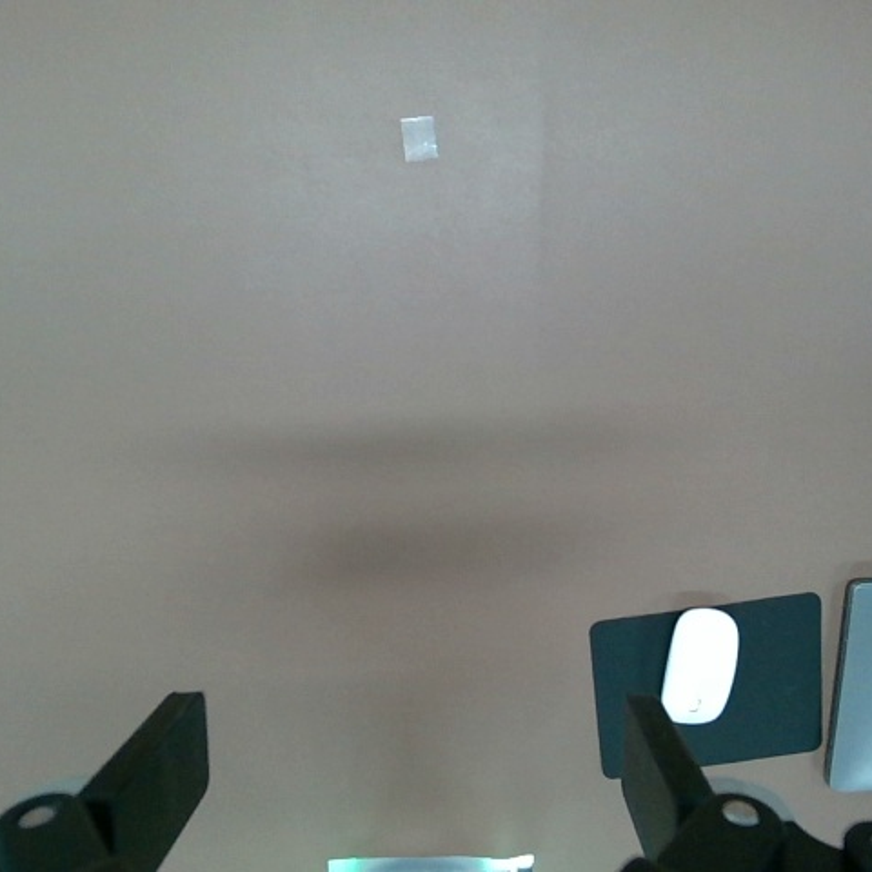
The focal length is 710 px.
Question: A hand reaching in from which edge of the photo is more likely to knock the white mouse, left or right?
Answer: right

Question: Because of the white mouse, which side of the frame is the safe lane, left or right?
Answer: left

